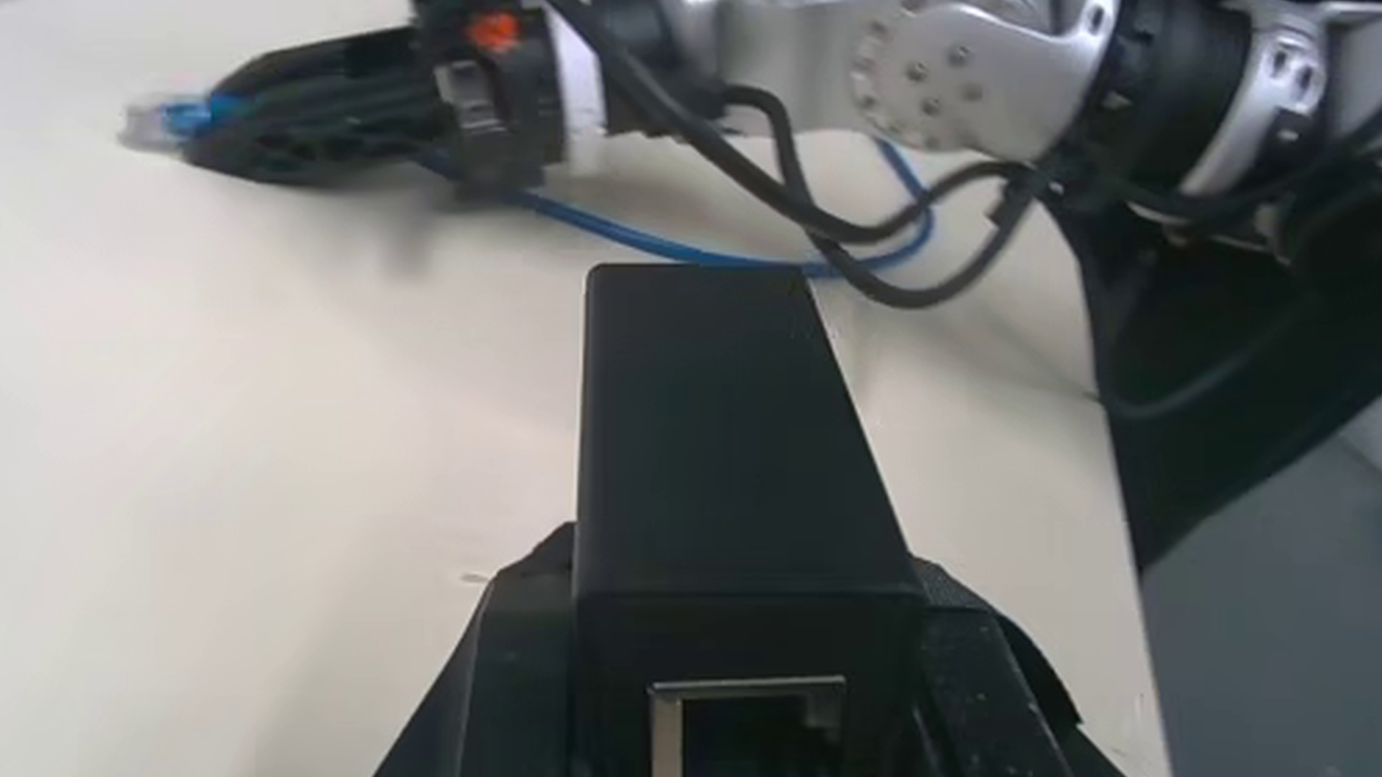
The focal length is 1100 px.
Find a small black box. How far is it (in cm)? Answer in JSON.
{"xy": [750, 598], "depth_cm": 6.4}
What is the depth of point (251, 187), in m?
0.310
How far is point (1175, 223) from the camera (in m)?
0.336
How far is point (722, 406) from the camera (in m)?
0.084
